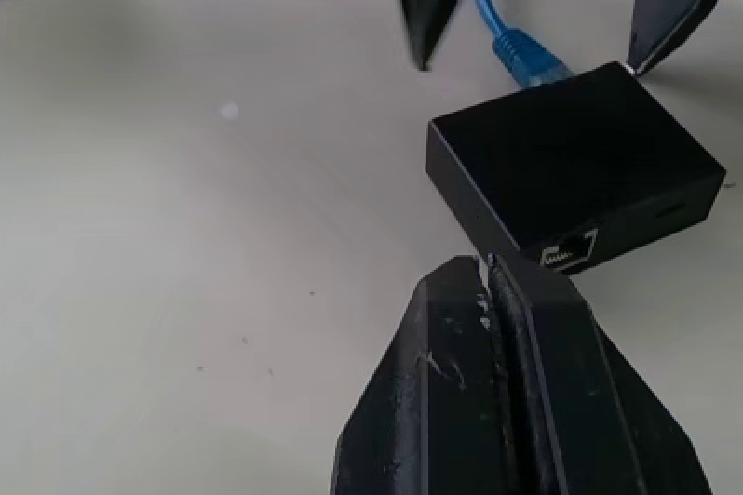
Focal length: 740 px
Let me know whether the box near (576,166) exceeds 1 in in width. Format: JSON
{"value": true}
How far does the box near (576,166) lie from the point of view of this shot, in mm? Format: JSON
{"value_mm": 165}
